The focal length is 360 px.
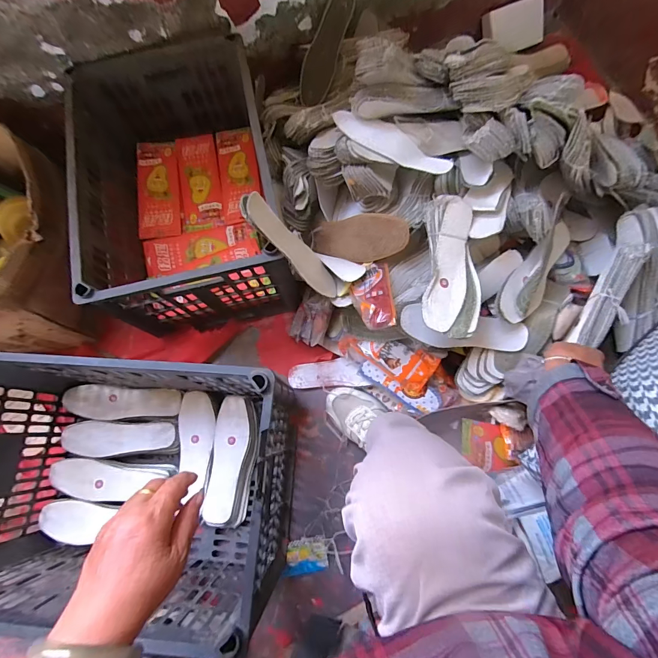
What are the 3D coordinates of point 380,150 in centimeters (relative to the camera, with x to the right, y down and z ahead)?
(8.4, -29.2, 59.0)

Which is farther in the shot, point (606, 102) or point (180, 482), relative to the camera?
point (606, 102)

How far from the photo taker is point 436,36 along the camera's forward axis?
0.964 meters

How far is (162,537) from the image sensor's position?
0.295 m

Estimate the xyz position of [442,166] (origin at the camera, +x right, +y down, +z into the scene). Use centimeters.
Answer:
(18.1, -25.8, 57.3)

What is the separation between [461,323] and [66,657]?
1.783ft

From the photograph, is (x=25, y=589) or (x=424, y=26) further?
(x=424, y=26)

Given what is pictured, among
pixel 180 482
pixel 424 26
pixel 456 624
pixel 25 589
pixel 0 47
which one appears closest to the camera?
pixel 456 624

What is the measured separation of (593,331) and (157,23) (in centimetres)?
93.5

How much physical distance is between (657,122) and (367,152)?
34.35 inches

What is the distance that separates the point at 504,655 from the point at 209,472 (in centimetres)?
60.5

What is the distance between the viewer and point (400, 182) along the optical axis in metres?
0.648

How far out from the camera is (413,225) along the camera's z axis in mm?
597

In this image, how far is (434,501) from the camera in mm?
272

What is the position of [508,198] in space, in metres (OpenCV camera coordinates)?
(0.302, -0.219, 0.605)

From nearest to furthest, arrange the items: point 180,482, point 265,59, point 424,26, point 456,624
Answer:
point 456,624 < point 180,482 < point 265,59 < point 424,26

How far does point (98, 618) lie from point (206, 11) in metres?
0.923

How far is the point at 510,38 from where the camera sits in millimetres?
985

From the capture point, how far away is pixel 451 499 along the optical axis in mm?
276

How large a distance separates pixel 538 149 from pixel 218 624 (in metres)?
0.816

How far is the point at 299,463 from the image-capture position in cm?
73.5

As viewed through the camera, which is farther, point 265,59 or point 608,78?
point 608,78

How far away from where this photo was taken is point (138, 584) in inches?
10.81
